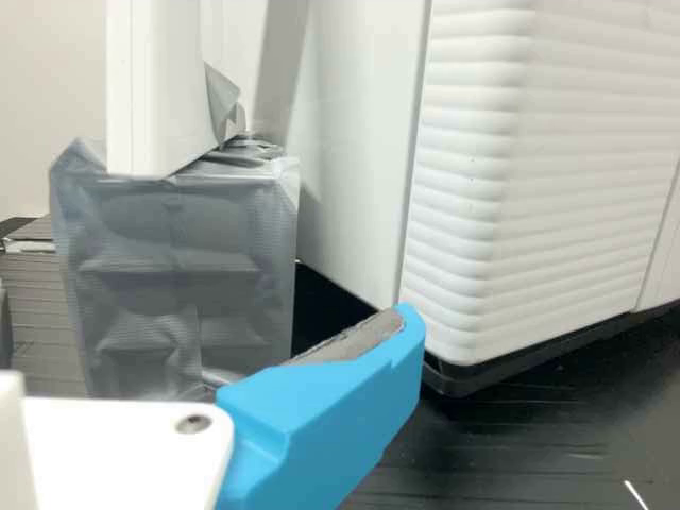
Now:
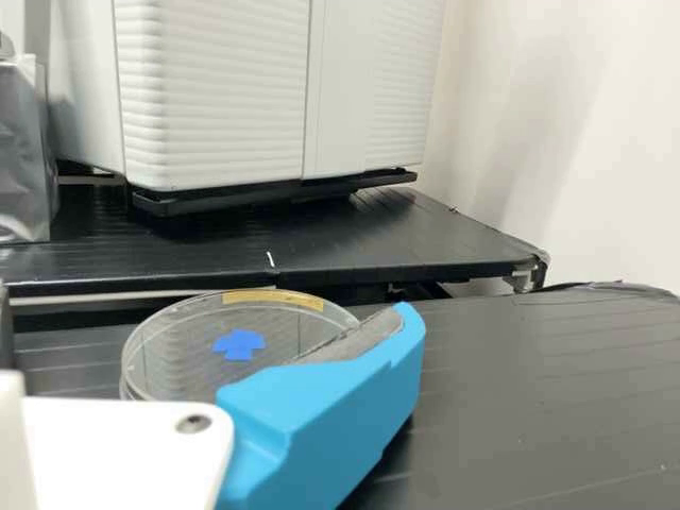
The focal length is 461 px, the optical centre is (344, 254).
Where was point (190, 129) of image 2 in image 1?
[518, 272]
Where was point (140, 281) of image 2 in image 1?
out of view
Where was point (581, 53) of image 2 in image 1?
out of view
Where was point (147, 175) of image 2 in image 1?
[442, 342]
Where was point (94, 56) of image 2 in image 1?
[366, 149]
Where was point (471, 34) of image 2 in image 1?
out of view
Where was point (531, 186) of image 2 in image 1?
out of view
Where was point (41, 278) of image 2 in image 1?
out of view
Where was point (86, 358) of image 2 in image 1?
out of view
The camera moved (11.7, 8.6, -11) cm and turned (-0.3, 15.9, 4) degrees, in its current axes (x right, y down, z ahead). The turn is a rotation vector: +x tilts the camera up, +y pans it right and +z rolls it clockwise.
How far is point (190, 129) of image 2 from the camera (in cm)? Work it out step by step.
In image 1: (518, 272)
Lens distortion: small
Without the rotation = (518, 272) rotated by (0.3, -15.9, -4) degrees = (383, 261)
Shift in x = 383 - 190 = 193 px
Pixels from centre = 383 - 344 = 39 px
Depth = (focal length * move right - pixels from centre * move ahead) / shift = (461 * 11.7 - 39 * (-11)) / 193 = (5393.7 - (-429)) / 193 = 5822.7 / 193 = 30.2 cm
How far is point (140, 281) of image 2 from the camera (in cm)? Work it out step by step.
In image 1: out of view, so can't triangulate
Depth ~ 27.4 cm
